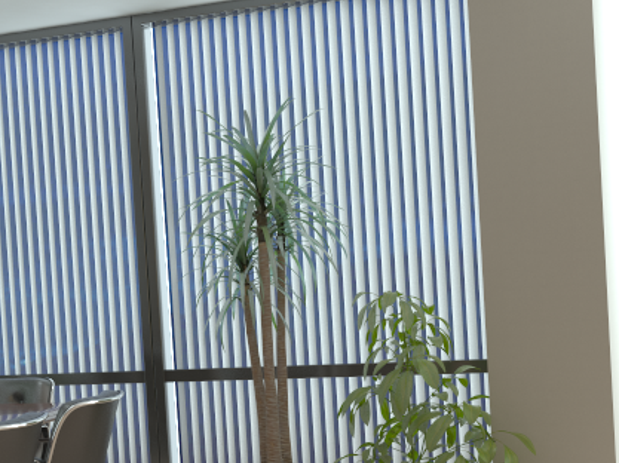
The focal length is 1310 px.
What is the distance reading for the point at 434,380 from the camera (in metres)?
6.43

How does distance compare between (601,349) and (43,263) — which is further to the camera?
(43,263)

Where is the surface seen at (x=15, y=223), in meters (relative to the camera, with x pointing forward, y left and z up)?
(8.73, 1.99, 0.06)

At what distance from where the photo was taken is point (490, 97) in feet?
22.4

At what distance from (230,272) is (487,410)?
183cm

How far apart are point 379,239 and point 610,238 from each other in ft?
4.87

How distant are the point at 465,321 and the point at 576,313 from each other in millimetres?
1240

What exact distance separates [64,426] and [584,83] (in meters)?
3.07

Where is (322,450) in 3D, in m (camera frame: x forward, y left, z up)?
(8.11, -0.08, -1.36)

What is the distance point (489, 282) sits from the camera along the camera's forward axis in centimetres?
683

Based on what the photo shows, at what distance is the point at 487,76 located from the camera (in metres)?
6.84

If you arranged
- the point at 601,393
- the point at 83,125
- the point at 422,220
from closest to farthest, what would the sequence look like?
the point at 601,393 → the point at 422,220 → the point at 83,125

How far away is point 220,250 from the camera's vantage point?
7.46 meters

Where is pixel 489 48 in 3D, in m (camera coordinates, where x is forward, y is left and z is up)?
(6.84, -0.90, 0.92)

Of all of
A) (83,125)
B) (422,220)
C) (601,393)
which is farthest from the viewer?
(83,125)

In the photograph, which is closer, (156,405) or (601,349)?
(601,349)

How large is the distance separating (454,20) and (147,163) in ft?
6.79

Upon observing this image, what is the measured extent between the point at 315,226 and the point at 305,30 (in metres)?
1.19

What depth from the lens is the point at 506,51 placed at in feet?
22.4

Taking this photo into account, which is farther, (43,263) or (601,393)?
(43,263)

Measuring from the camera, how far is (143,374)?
27.3 ft

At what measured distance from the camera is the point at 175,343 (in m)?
8.36

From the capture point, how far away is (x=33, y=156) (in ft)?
28.4
